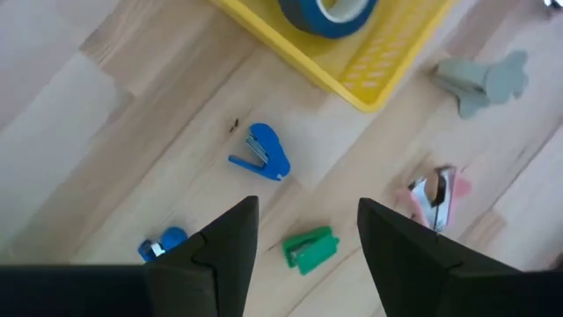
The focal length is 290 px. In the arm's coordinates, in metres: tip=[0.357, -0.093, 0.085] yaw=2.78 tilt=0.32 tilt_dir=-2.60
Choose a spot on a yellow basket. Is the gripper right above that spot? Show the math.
Yellow basket: pixel (356, 65)
Where the gripper would land: (273, 174)
Offset right in the picture: about 0.057 m
Offset up in the picture: about 0.072 m
Picture right, in the arm's axes = (cos(yaw), sin(yaw)) = (cos(2.78), sin(2.78)) = (-0.935, 0.354)
Picture up, in the arm's axes = (-sin(yaw), cos(yaw)) = (-0.354, -0.935)
Move = offset right * picture right + offset up * picture up = 0.057 * (-0.935, 0.354) + 0.072 * (-0.354, -0.935) = (-0.079, -0.047) m
Goal = tip + move = (0.357, -0.093) + (-0.079, -0.047) = (0.278, -0.140) m
Length of the move = sqrt((-0.079)^2 + (-0.047)^2) = 0.092 m
Lined up (within 0.02 m)? 0.092 >= 0.02, so no
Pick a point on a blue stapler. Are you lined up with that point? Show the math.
Blue stapler: pixel (262, 141)
Where the gripper would land: (273, 174)
Offset right in the picture: about -0.007 m
Offset up in the picture: about 0.022 m
Picture right, in the arm's axes = (cos(yaw), sin(yaw)) = (cos(2.78), sin(2.78)) = (-0.935, 0.354)
Picture up, in the arm's axes = (-sin(yaw), cos(yaw)) = (-0.354, -0.935)
Move = offset right * picture right + offset up * picture up = -0.007 * (-0.935, 0.354) + 0.022 * (-0.354, -0.935) = (-0.001, -0.023) m
Goal = tip + move = (0.357, -0.093) + (-0.001, -0.023) = (0.356, -0.116) m
Length of the move = sqrt((-0.001)^2 + (-0.023)^2) = 0.023 m
Lined up (within 0.02 m)? 0.023 >= 0.02, so no
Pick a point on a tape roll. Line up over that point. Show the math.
Tape roll: pixel (331, 22)
Where the gripper would land: (273, 174)
Offset right in the picture: about 0.031 m
Offset up in the picture: about 0.091 m
Picture right, in the arm's axes = (cos(yaw), sin(yaw)) = (cos(2.78), sin(2.78)) = (-0.935, 0.354)
Picture up, in the arm's axes = (-sin(yaw), cos(yaw)) = (-0.354, -0.935)
Move = offset right * picture right + offset up * picture up = 0.031 * (-0.935, 0.354) + 0.091 * (-0.354, -0.935) = (-0.061, -0.074) m
Goal = tip + move = (0.357, -0.093) + (-0.061, -0.074) = (0.296, -0.167) m
Length of the move = sqrt((-0.061)^2 + (-0.074)^2) = 0.096 m
Lined up already (within 0.02 m)? 0.096 >= 0.02, so no
